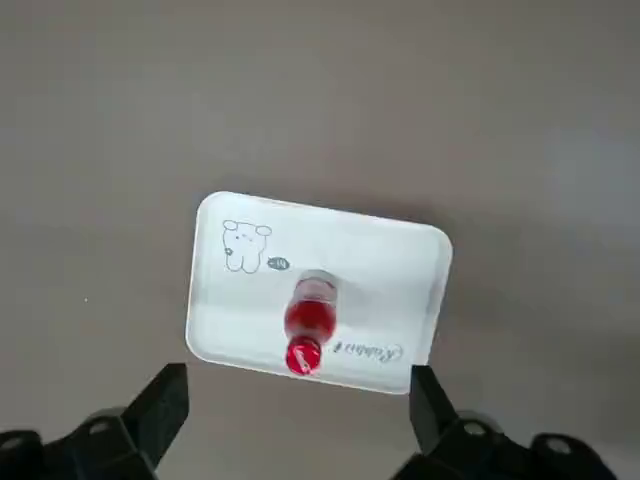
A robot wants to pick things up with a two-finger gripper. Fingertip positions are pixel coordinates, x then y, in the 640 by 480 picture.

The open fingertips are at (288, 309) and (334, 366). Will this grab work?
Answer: Yes

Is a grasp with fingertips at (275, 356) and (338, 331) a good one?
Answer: Yes

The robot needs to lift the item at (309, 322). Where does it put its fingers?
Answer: [[278, 329], [336, 341]]

